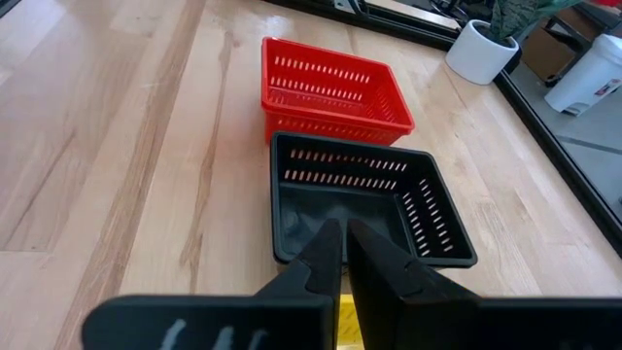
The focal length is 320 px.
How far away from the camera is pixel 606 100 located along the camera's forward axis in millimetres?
3239

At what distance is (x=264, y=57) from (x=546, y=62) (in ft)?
12.544

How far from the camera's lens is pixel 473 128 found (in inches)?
18.44

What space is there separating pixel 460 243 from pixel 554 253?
0.636 feet

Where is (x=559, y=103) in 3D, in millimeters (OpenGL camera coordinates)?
(2200, 653, -2767)

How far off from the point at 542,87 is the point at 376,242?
148.94 inches

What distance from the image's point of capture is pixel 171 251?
22.9 centimetres

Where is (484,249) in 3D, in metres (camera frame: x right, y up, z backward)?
(0.178, -0.075, -0.322)

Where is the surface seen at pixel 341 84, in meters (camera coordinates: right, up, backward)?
(0.036, 0.113, -0.382)

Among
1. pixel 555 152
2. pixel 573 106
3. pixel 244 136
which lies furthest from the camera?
pixel 573 106

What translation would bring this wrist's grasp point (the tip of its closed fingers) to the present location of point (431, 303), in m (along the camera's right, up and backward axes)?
(0.007, 0.000, 0.062)

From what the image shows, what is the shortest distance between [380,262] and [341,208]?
225mm

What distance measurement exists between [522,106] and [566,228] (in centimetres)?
24.4

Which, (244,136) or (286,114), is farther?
(244,136)

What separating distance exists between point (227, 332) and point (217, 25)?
478 mm

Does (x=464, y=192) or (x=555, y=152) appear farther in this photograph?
(x=555, y=152)

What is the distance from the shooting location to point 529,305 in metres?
0.034

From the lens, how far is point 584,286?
332 millimetres

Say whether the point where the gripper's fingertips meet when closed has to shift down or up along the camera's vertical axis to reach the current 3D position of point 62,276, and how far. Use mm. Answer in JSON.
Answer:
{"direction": "down", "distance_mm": 45}

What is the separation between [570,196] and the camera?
1.421 feet

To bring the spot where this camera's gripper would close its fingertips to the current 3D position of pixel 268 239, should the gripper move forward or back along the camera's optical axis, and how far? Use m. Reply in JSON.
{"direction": "forward", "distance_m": 0.149}

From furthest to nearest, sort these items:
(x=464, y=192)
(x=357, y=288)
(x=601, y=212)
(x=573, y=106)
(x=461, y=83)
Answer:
(x=573, y=106)
(x=461, y=83)
(x=601, y=212)
(x=464, y=192)
(x=357, y=288)

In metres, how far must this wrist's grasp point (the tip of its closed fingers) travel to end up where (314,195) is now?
0.187

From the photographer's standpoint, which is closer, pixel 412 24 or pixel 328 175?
pixel 328 175

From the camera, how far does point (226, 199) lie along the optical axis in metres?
0.269

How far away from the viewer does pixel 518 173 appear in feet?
1.411

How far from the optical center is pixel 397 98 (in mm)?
346
